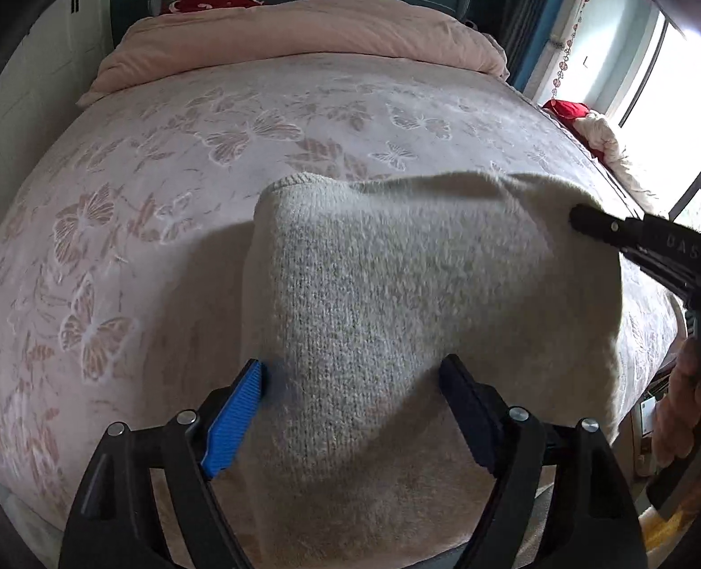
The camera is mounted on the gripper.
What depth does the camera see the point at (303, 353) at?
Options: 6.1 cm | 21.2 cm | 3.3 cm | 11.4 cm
11.4 cm
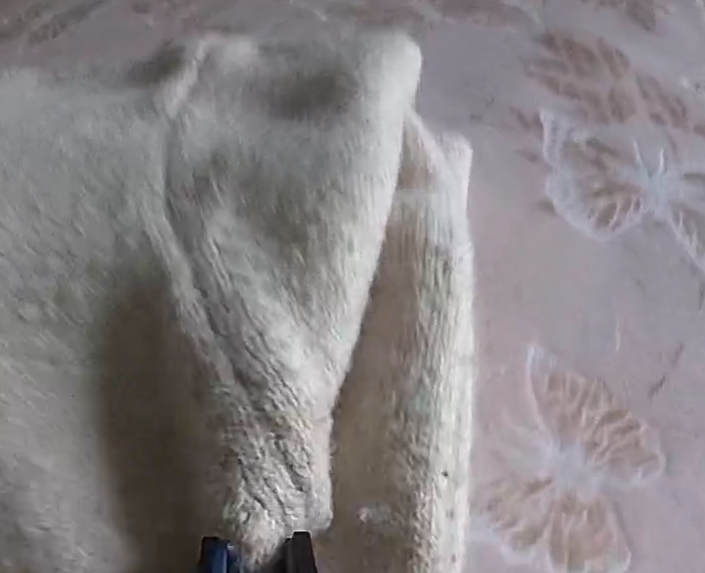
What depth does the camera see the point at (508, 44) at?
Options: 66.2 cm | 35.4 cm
35.4 cm
